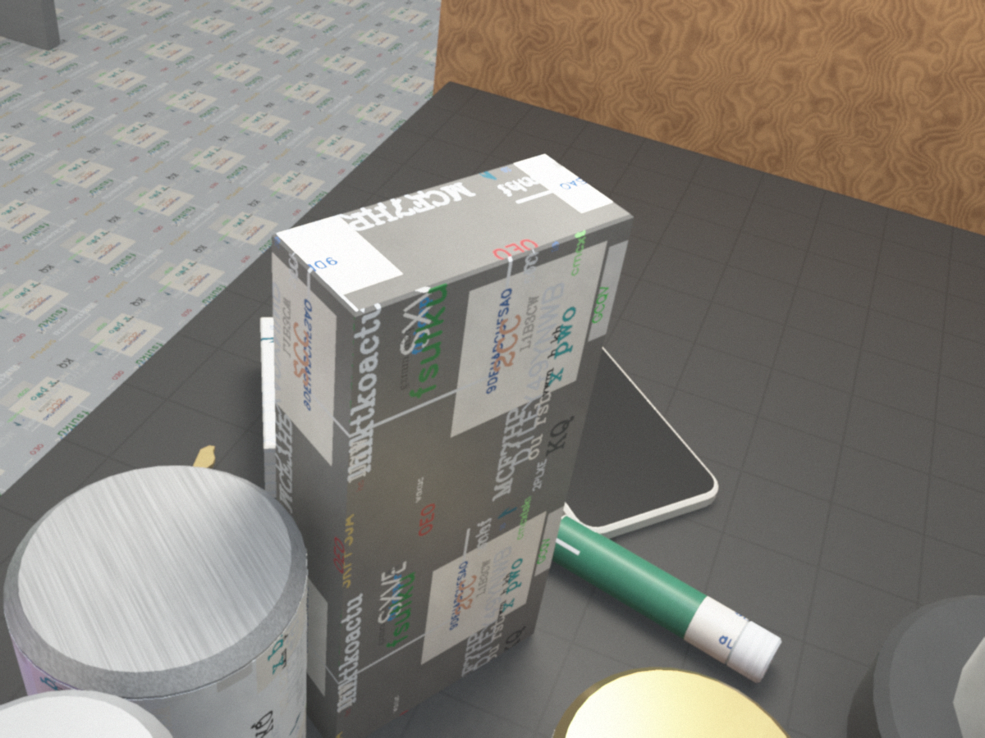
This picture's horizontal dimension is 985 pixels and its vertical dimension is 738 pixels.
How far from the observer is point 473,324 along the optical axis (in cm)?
26.2

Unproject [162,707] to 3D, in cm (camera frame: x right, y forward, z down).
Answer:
(-7.7, 24.7, 7.9)

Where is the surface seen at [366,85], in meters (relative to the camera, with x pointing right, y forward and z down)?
(-0.257, 2.160, -0.578)

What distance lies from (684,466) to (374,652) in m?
0.19

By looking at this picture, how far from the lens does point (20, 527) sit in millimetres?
407

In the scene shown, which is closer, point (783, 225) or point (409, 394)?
point (409, 394)

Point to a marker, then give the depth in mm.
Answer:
[666, 599], 397 mm

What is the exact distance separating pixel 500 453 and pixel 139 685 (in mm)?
115

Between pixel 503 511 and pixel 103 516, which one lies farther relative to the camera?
pixel 503 511

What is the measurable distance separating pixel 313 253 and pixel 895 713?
24.6 cm

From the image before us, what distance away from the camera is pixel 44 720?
206 mm

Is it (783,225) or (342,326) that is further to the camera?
(783,225)

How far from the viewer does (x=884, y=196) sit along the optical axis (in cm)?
68.1

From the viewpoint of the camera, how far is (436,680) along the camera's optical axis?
1.202 feet

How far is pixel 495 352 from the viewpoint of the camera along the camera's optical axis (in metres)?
0.28

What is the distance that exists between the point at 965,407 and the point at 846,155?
21.0cm

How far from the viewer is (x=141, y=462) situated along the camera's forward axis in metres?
0.44

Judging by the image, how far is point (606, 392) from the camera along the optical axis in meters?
0.50
